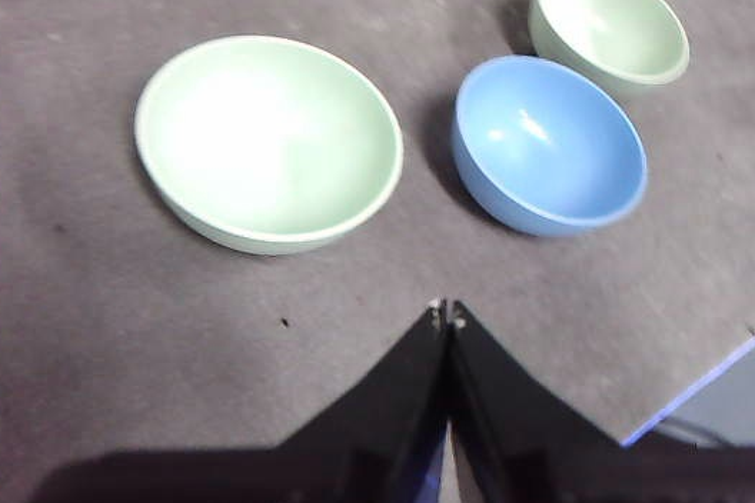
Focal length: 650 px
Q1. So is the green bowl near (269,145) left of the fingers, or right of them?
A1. left

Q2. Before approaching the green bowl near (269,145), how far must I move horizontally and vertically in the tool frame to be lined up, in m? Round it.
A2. left by 0.11 m, then down by 0.04 m

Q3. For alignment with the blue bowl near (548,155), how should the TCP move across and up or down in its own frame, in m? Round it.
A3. right by 0.08 m, then down by 0.07 m

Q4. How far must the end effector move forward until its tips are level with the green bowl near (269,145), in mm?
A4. 271 mm

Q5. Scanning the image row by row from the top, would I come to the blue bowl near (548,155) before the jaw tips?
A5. yes

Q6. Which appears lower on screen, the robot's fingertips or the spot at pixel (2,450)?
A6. the spot at pixel (2,450)

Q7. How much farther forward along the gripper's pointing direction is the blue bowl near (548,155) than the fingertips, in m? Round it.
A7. 0.34 m

